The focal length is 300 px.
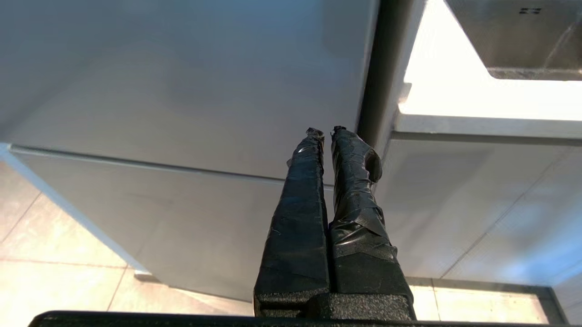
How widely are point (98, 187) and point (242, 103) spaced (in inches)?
15.32

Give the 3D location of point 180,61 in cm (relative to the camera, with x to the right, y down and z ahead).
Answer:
(-11.8, -11.3, 30.8)

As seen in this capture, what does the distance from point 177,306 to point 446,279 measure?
950 millimetres

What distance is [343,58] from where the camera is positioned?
0.923 ft

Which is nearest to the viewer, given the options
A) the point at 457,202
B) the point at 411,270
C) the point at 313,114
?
the point at 313,114

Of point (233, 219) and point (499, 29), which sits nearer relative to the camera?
point (233, 219)

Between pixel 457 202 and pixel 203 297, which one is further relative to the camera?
pixel 203 297

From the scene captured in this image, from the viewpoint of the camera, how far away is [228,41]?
28.3 cm

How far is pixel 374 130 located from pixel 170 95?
347mm

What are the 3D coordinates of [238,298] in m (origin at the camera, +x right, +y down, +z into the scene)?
(-0.186, 0.449, 1.022)

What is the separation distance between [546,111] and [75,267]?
4.816 feet

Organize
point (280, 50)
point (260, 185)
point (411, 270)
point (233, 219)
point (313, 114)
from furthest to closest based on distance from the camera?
point (411, 270)
point (233, 219)
point (260, 185)
point (313, 114)
point (280, 50)

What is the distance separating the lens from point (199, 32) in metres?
0.280

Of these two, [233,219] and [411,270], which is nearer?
[233,219]

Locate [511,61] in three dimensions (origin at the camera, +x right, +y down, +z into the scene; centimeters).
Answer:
(65.0, -32.1, 87.6)

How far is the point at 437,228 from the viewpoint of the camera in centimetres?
76.0

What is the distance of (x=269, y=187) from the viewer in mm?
460

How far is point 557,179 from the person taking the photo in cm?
57.6

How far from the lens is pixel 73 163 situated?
0.501 meters

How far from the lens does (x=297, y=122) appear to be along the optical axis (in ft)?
1.153

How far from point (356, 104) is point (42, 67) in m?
0.364

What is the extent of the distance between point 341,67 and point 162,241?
2.053 feet

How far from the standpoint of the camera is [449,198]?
652 mm
